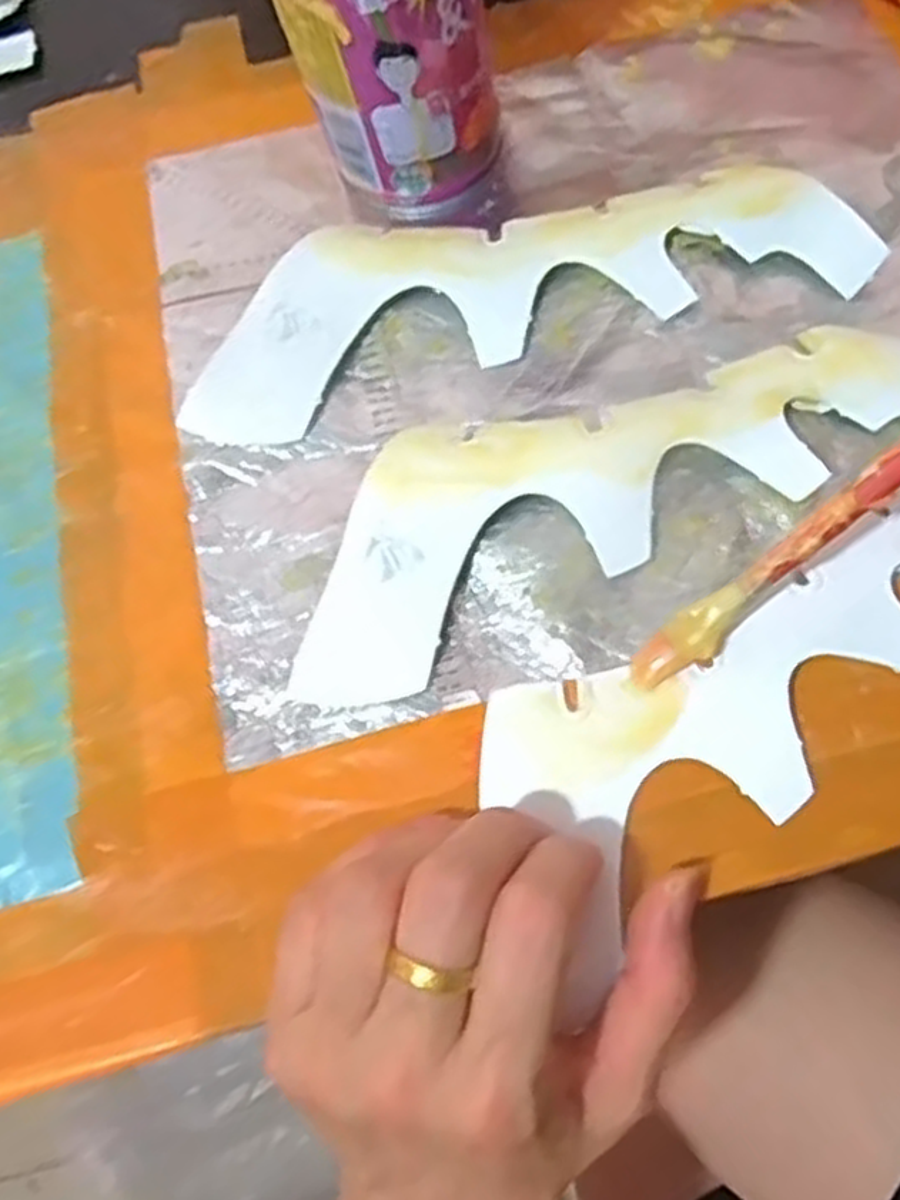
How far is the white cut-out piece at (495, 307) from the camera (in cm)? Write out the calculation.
Opposite edges: (175, 424), (886, 243)
Real size ≈ 24.9 cm
Size in pixels = √((886 − 175)² + (424 − 243)²) = 734 px
Focal length ≈ 1000 px
Depth = focal length × real size / size in pixels = 1000 × 24.9 / 734 = 33.9 cm
